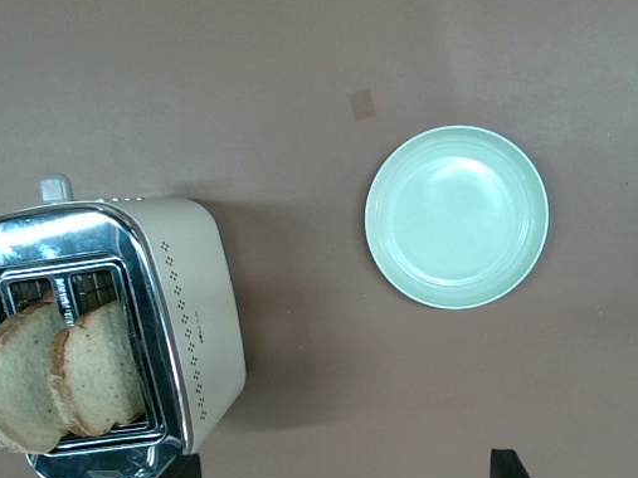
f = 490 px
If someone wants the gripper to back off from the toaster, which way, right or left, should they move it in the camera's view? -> Right.
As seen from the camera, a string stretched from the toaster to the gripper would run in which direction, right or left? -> Right.
